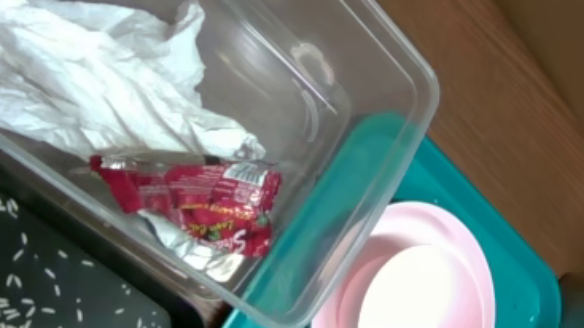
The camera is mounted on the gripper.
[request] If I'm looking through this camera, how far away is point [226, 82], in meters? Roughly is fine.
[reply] Close to 0.37m.
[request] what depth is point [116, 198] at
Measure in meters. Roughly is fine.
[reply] It's roughly 0.29m from the lens.
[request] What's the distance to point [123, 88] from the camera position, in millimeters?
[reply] Roughly 290mm.
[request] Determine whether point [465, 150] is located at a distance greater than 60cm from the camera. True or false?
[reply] False.
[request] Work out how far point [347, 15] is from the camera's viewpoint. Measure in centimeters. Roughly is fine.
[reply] Roughly 32cm.
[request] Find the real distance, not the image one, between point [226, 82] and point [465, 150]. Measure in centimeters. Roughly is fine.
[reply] Roughly 23cm in a straight line.
